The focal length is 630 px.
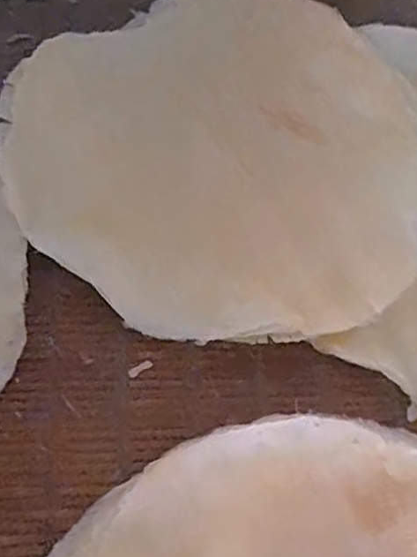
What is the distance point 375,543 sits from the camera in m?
0.402

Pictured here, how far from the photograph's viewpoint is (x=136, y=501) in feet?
1.291

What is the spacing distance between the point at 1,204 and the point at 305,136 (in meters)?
0.256

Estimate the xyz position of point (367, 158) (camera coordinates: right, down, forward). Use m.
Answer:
(0.133, -0.100, 0.545)

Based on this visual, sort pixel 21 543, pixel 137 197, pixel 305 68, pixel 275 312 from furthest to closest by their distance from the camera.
pixel 305 68 → pixel 137 197 → pixel 275 312 → pixel 21 543

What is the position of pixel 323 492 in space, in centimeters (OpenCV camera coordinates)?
(7.6, 14.1, 41.2)

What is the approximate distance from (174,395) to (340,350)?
125mm

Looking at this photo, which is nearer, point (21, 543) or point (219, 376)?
point (21, 543)

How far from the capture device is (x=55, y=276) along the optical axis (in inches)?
18.48

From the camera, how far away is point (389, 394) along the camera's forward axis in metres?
0.461

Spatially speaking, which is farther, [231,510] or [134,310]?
[134,310]

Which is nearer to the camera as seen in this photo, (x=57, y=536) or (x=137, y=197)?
(x=57, y=536)

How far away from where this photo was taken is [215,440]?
41.6 cm

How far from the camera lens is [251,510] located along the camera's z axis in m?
0.399

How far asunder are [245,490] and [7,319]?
204 millimetres

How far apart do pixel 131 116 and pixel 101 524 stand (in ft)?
1.051

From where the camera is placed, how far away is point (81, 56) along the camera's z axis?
55.2cm

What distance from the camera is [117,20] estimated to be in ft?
2.058

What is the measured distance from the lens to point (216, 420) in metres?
0.445

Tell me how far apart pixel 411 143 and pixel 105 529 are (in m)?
0.398

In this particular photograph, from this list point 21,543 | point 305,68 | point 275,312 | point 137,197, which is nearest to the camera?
point 21,543

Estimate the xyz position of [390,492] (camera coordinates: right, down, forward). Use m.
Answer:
(0.121, 0.143, 0.418)

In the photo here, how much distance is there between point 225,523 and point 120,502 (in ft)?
0.223
